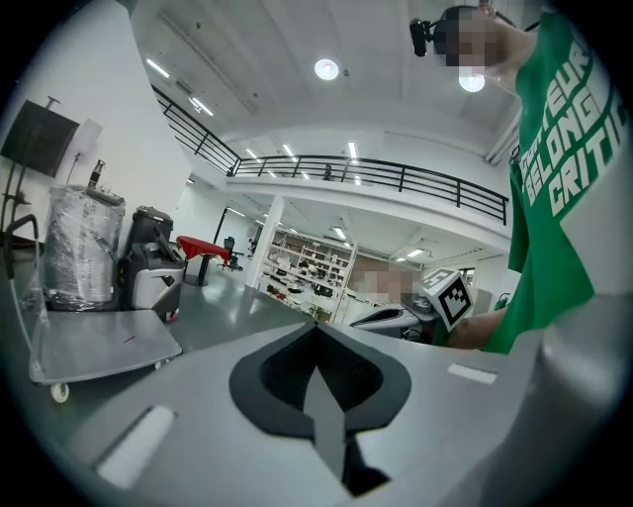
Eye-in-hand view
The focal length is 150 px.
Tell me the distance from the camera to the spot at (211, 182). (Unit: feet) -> 12.7 feet
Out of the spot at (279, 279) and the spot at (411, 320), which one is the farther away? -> the spot at (279, 279)
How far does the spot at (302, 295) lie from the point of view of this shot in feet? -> 11.0 feet
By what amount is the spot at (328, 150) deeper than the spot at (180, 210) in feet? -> 4.7 feet
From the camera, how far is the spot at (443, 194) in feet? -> 8.5 feet
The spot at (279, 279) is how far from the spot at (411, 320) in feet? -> 12.4 feet
